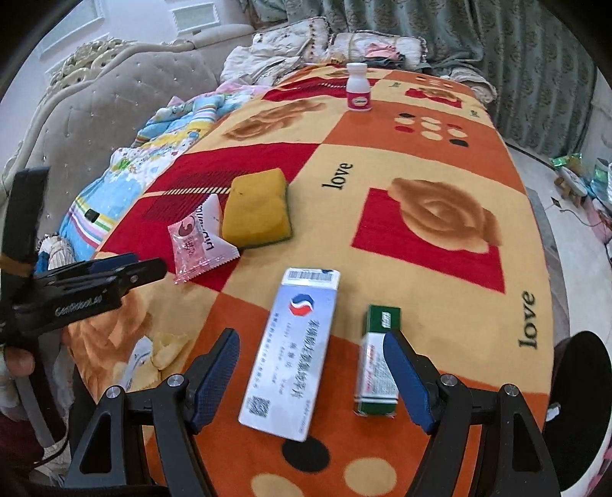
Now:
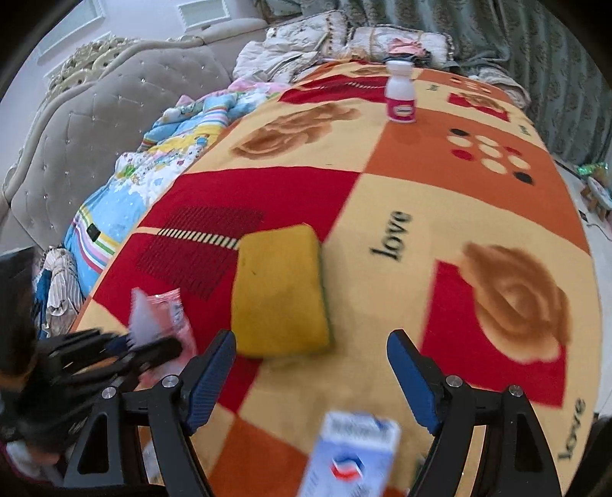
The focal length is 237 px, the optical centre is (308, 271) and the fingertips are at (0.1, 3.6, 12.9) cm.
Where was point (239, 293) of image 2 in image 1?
[229, 208]
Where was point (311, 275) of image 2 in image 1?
[278, 191]
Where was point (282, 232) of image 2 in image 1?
[260, 172]
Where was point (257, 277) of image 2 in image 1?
[243, 196]
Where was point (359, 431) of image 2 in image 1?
[310, 275]
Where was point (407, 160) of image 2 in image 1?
[357, 134]
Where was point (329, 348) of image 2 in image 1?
[289, 239]
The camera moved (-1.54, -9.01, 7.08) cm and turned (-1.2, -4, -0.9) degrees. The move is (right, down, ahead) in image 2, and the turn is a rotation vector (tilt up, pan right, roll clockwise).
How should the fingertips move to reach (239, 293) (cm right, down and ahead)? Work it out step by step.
Same point in image 1: (229, 208)
Lens distortion: too large to triangulate
Depth ≈ 16.2 cm
Right of the camera = (x - centre x) · depth / focal length = (239 - 308) · 16.2 / 237 = -4.7 cm
Down from the camera = (y - centre y) · depth / focal length = (293 - 271) · 16.2 / 237 = 1.5 cm
Offset = (right, down, depth) - fingertips = (-4.7, 1.5, 16.2) - (0.1, 3.6, 12.9) = (-4.8, -2.1, 3.3) cm
If I closed now, would that point be between the fingertips? no
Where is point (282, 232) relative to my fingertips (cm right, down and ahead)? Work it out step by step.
Same point in image 1: (260, 172)
Lens distortion: too large to triangulate
Depth ≈ 18.5 cm
Right of the camera = (x - centre x) · depth / focal length = (282 - 308) · 18.5 / 237 = -2.0 cm
Down from the camera = (y - centre y) · depth / focal length = (232 - 271) · 18.5 / 237 = -3.0 cm
Offset = (right, down, depth) - fingertips = (-2.0, -3.0, 18.5) - (0.1, 3.6, 12.9) = (-2.1, -6.6, 5.6) cm
If I closed now, would that point be between the fingertips? no
